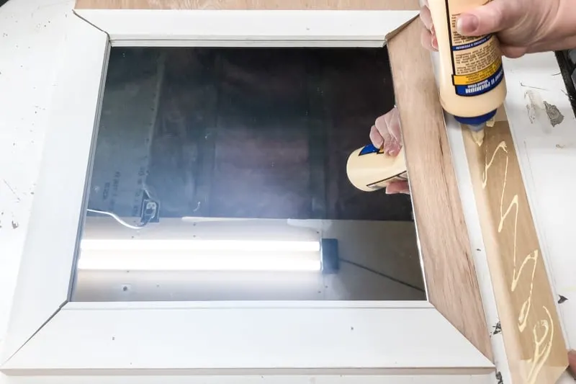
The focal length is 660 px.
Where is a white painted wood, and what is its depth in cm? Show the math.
Location: (245, 27)
Edge pixels: (78, 12), (415, 15)
Size in the image = √((415 - 78)² + (15 - 12)²) = 337 px
Physical size ≈ 41.3 cm
Depth = focal length × physical size / size in the image = 660 × 41.3 / 337 = 80.9 cm
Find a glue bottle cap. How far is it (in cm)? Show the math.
Location: (476, 120)
Edge pixels: (456, 120), (495, 114)
Size in the image = √((495 - 456)² + (120 - 114)²) = 39 px
Physical size ≈ 4.3 cm
Depth = focal length × physical size / size in the image = 660 × 4.3 / 39 = 72.8 cm
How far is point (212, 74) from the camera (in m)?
0.877
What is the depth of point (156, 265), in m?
0.740
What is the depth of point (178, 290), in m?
0.721
